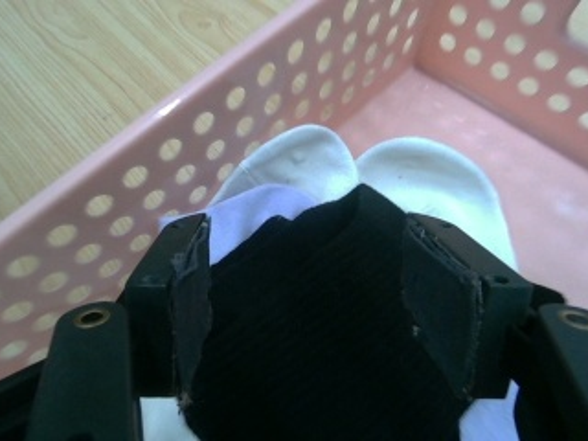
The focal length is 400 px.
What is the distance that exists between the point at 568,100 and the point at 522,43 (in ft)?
0.106

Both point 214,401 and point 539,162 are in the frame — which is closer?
point 214,401

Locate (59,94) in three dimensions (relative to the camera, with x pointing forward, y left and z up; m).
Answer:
(0.242, 0.148, 0.080)

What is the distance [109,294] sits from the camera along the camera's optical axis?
0.161 metres

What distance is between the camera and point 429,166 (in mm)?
182

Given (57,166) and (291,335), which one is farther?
(57,166)

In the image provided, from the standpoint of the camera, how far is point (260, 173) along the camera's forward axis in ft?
0.569

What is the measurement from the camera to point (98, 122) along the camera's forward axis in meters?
0.231

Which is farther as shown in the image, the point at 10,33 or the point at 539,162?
the point at 10,33

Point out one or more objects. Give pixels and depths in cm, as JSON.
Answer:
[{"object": "black sock", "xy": [324, 313], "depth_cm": 13.6}]

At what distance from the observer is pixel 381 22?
0.586 feet

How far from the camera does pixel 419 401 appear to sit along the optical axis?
13.0 cm

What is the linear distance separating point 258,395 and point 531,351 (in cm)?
8.6

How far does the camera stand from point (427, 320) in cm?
9.0

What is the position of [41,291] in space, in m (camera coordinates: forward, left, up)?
(0.132, 0.087, -0.024)

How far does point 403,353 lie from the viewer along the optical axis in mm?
134

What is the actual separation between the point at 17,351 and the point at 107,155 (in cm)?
8.7

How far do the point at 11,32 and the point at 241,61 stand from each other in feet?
0.801
